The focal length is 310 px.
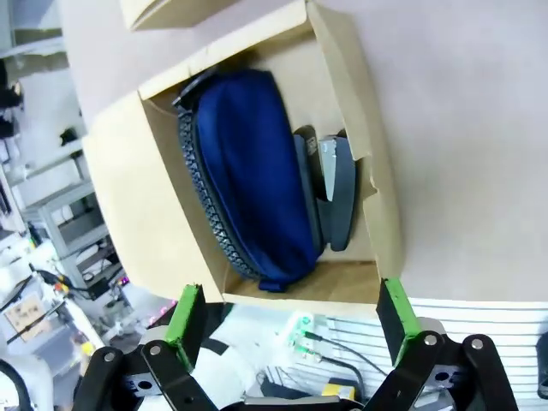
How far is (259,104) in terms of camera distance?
0.826 feet

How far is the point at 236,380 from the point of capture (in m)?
0.475

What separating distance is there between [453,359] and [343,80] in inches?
6.42

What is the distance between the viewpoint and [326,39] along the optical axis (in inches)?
6.67

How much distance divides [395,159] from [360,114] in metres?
0.079

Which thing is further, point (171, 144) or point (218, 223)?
point (171, 144)

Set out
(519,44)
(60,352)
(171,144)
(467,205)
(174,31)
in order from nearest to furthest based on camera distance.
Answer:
(519,44), (467,205), (171,144), (174,31), (60,352)

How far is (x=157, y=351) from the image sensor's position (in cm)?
10.4

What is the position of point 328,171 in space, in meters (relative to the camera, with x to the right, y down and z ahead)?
(0.046, -0.034, 0.260)

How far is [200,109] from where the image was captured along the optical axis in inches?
9.01

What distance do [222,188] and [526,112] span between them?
257mm

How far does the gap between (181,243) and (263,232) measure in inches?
3.23

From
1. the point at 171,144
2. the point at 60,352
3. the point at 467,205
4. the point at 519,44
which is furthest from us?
the point at 60,352

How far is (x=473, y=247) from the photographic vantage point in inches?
9.55

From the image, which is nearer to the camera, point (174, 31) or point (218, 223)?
point (218, 223)

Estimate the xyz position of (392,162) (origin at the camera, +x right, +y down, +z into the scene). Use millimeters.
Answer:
(102, -43, 253)

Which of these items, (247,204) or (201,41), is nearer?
(247,204)

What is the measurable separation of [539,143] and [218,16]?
31.8 centimetres

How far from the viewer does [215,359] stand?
0.463 m

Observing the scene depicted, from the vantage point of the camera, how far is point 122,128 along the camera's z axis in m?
0.272

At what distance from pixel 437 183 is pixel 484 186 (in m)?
0.042

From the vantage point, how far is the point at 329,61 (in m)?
0.172

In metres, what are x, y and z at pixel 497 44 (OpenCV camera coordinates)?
(0.173, -0.130, 0.172)
